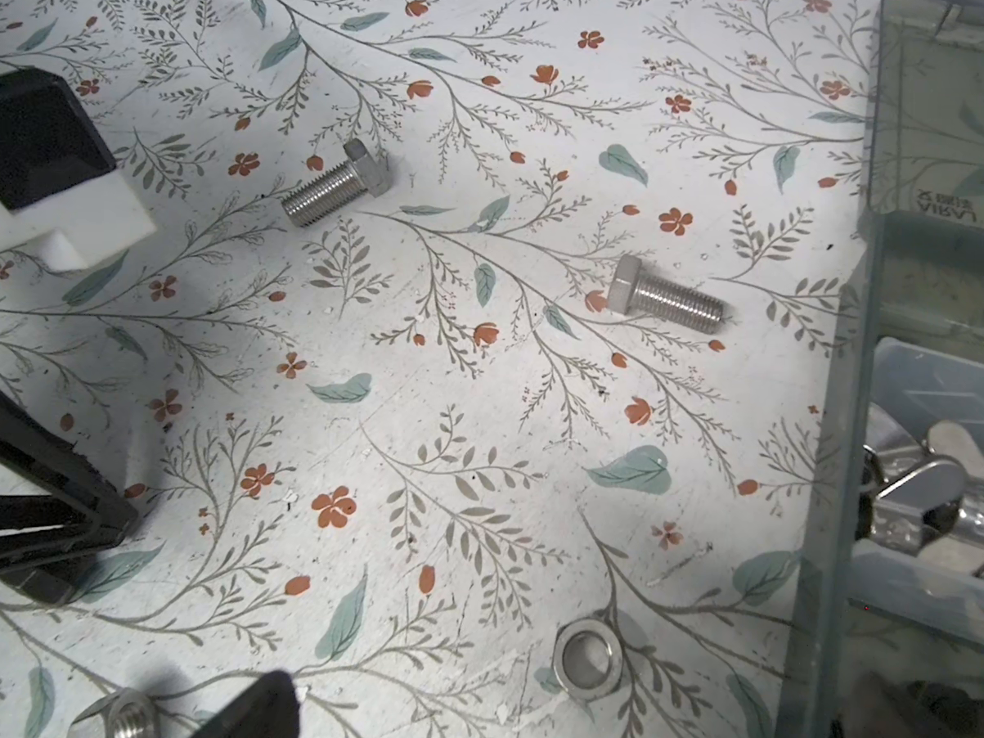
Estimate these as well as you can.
[request] Scanning the image from left to right, would you reach the silver screw seen at 663,299 before or after the gripper?
[reply] After
[request] Which of the two gets the smaller horizontal pixel coordinate, the silver nut seen at 113,735 or the silver screw seen at 663,299?
[reply] The silver nut
[request] Seen from the wrist camera, if the arm fetches the silver nut seen at 113,735 and brings it back to the gripper's starting point, is the trip out a move to the left?
[reply] Yes
[request] After mirroring the image top-to-bottom, which would appear higher, the silver nut seen at 113,735 or the silver screw seen at 663,299?
[reply] The silver nut
